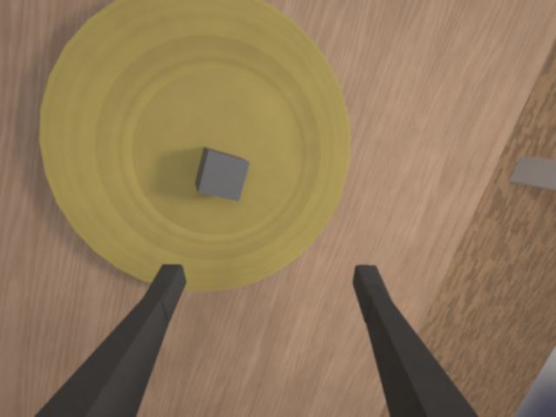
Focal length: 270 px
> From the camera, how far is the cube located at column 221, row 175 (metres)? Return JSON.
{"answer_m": 0.217}
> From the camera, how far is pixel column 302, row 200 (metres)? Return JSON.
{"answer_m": 0.285}
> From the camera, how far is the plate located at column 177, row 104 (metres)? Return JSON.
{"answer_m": 0.221}
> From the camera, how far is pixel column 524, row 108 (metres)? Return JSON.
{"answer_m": 1.731}
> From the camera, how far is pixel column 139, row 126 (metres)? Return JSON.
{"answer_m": 0.216}
